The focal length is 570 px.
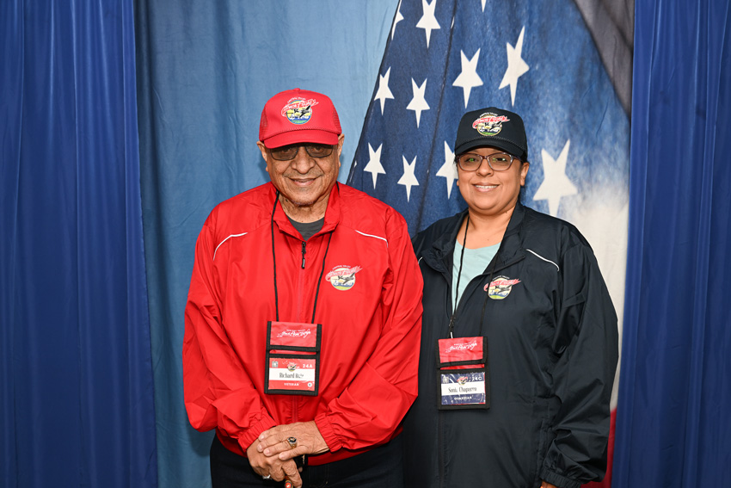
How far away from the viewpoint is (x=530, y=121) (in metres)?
2.16

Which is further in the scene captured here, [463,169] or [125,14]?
[125,14]

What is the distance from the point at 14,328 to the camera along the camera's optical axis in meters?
2.19

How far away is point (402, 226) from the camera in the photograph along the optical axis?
1.71 metres

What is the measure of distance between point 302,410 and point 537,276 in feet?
2.52

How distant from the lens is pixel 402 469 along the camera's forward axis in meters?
1.69

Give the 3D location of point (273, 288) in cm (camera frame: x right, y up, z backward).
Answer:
(-25, -12, -156)

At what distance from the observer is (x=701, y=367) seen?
77.4 inches

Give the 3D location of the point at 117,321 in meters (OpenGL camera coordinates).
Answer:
(-0.96, -0.30, -2.20)

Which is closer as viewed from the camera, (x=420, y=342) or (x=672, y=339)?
(x=420, y=342)

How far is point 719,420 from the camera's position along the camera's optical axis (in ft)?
6.51

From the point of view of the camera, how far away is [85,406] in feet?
7.20

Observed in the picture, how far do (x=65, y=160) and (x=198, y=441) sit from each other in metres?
1.24

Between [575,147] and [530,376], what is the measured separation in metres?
0.94

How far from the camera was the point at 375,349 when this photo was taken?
1610 mm

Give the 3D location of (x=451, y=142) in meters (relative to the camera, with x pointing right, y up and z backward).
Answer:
(0.34, 0.40, -2.24)

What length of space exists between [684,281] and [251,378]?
1.53 m

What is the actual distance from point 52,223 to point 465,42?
1.75 m

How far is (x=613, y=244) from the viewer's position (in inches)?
83.4

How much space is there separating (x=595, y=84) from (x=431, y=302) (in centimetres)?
104

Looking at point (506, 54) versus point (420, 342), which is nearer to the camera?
point (420, 342)
